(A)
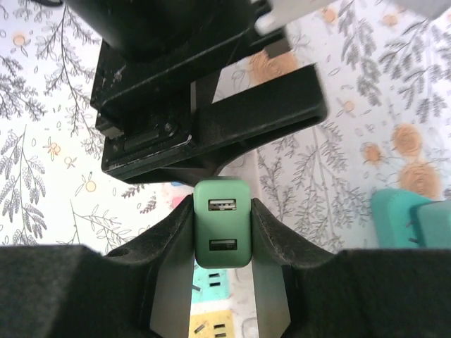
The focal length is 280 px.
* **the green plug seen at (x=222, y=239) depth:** 12.3 centimeters
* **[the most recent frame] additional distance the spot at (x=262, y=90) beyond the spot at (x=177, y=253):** 3.0 centimeters
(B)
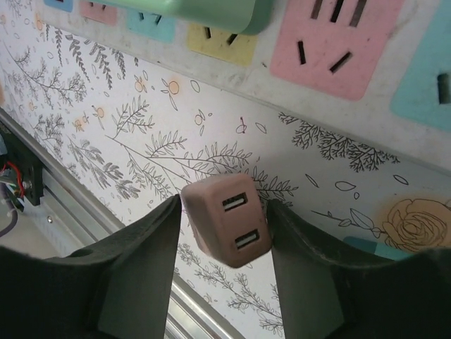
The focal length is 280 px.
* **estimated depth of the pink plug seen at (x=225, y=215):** 12.2 centimeters
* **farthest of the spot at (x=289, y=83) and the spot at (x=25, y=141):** The spot at (x=25, y=141)
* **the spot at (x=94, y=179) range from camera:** 26.2 centimeters
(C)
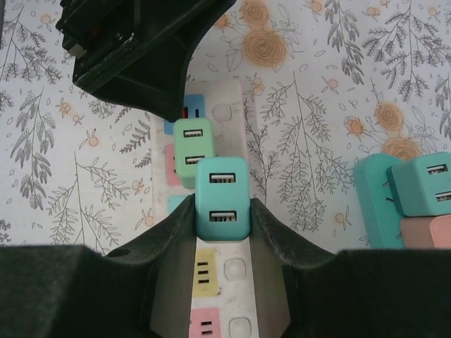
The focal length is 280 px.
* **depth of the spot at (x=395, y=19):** 29.7 centimeters
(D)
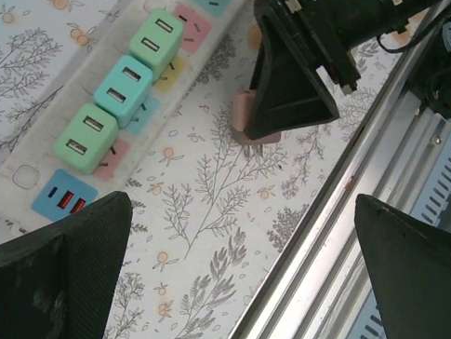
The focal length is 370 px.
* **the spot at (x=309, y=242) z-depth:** 35.1 centimeters
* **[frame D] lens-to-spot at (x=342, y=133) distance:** 37.2 centimeters
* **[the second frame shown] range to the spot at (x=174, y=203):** 13.3 centimeters
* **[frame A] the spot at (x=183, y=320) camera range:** 8.8 centimeters
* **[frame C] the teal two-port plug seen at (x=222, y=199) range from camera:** 12.8 centimeters
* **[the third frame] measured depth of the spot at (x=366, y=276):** 3.2 centimeters
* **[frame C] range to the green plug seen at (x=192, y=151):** 17.7 centimeters
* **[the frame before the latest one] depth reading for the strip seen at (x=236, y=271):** 20.7 centimeters
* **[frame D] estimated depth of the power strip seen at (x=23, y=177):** 26.3 centimeters
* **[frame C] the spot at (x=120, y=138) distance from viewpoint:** 25.3 centimeters
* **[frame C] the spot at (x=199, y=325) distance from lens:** 19.8 centimeters
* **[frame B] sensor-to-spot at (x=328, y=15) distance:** 8.5 centimeters
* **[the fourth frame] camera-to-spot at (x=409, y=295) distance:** 9.8 centimeters
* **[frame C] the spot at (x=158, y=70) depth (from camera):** 17.4 centimeters
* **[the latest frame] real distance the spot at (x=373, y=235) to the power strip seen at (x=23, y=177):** 23.9 centimeters
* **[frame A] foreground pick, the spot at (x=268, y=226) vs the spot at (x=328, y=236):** The spot at (x=268, y=226)
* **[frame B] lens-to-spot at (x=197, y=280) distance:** 20.8 centimeters
